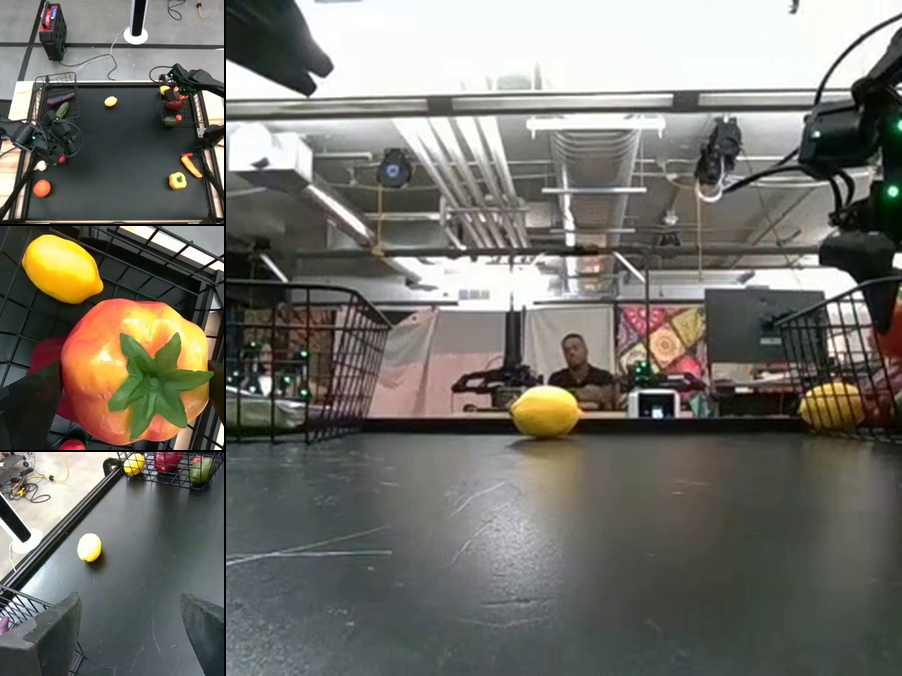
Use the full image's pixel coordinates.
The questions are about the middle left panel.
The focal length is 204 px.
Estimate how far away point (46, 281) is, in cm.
17.1
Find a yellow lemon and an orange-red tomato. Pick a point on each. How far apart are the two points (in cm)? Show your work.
Yellow lemon: pixel (62, 268), depth ≈ 16.6 cm
Orange-red tomato: pixel (133, 372), depth ≈ 8.7 cm
Gap across the image ≈ 8.9 cm
Depth gap = 16.6 - 8.7 = 7.9 cm
Total distance = √(gap across the image² + depth gap²) = √(8.9² + 7.9²) = 11.9 cm
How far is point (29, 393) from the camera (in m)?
0.07
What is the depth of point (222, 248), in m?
1.02
